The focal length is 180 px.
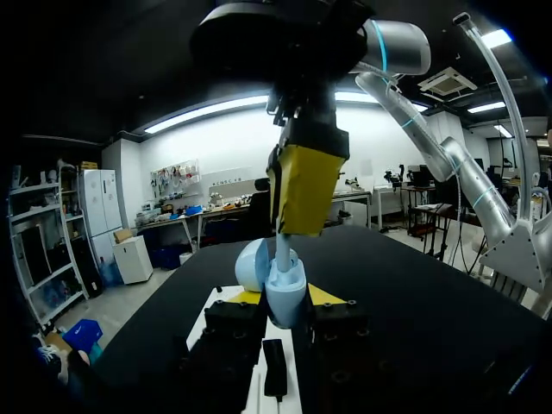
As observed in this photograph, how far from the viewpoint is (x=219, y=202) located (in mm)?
2964

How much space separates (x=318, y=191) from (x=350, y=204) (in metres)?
3.164

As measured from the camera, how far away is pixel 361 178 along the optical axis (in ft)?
8.926

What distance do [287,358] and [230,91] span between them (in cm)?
331.3

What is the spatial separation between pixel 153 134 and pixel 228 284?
4.045 meters

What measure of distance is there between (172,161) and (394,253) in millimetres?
3721

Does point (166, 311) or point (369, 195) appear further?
point (369, 195)

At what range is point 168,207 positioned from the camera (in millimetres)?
2873

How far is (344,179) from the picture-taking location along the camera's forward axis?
112.49 inches

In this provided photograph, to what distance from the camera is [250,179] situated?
9.981 feet

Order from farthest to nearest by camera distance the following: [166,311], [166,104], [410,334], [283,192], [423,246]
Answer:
[166,104], [423,246], [166,311], [410,334], [283,192]

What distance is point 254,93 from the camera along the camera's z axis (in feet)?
7.679

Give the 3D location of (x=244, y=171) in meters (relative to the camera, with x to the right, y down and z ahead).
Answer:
(-0.762, -0.796, 3.018)

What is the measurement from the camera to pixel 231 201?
300.7 cm

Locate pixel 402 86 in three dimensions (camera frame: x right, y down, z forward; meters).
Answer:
(2.289, -2.630, 2.407)

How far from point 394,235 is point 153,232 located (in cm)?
420.0

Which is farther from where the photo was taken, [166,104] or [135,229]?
[135,229]

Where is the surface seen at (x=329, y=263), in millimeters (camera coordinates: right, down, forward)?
(100, 115, 435)

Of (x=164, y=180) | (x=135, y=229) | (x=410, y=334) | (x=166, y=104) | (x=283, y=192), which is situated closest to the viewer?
(x=283, y=192)

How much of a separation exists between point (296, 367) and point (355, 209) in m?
2.991

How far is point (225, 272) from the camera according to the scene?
0.453 meters

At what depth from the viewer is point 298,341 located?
0.203 metres
